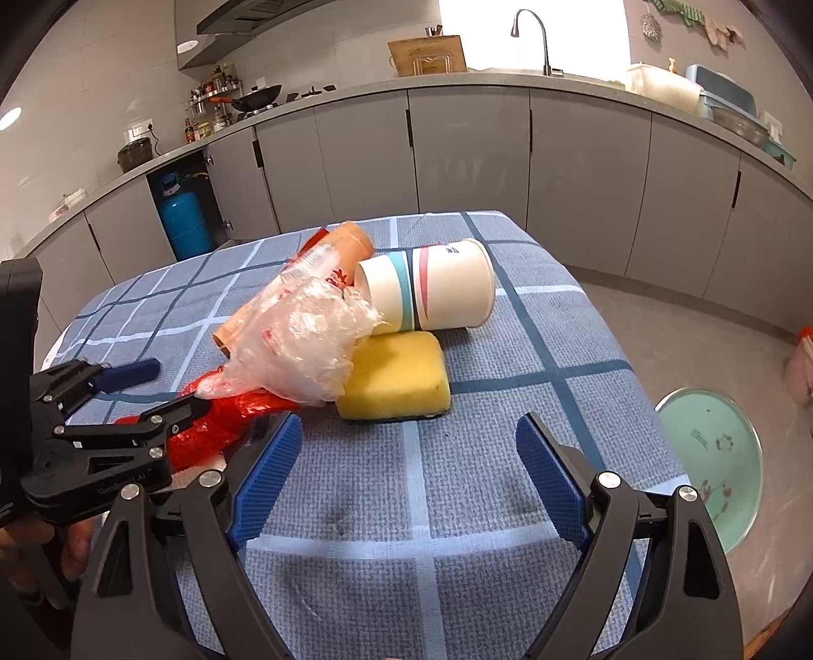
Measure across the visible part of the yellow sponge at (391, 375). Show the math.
True size ≈ 5.8 cm
Edge pixels: (389, 333), (395, 420)
Size in the image = √((395 − 389)² + (420 − 333)²) = 87 px
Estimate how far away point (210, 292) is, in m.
0.346
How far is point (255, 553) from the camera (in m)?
0.126
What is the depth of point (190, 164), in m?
1.365
